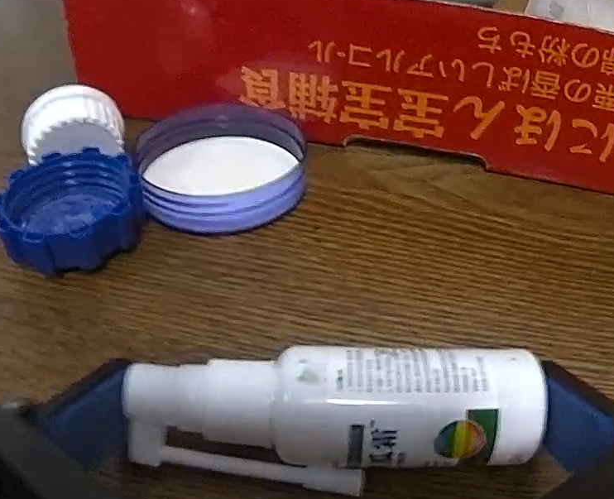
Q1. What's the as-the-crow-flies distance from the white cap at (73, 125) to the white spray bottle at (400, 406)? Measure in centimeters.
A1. 16.2 centimeters

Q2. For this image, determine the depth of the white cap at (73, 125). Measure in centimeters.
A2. 21.5 centimeters

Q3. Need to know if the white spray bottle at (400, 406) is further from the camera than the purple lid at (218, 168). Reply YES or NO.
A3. NO

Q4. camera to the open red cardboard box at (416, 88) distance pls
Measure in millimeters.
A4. 232 millimeters

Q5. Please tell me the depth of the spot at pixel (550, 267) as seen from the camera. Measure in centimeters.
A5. 20.5 centimeters

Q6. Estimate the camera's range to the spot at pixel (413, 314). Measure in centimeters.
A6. 18.9 centimeters

